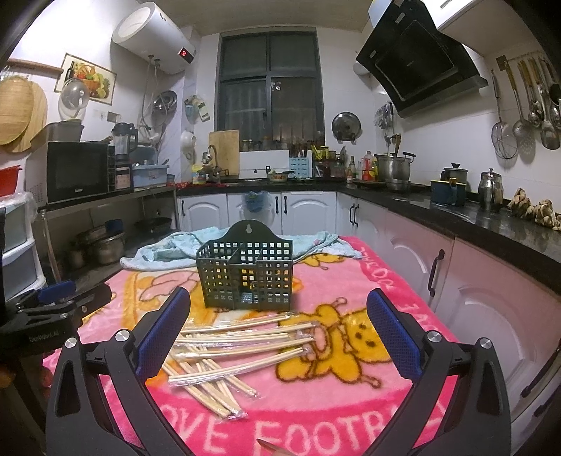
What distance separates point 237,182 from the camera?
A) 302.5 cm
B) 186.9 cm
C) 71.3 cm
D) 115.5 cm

B

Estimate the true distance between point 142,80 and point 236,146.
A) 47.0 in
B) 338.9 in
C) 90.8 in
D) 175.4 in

A

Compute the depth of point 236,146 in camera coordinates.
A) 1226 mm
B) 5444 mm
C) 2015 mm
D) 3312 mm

C

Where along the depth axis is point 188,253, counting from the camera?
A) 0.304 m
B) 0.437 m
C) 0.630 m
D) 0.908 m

C

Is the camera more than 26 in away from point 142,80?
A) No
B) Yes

B

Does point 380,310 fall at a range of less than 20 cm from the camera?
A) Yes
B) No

A

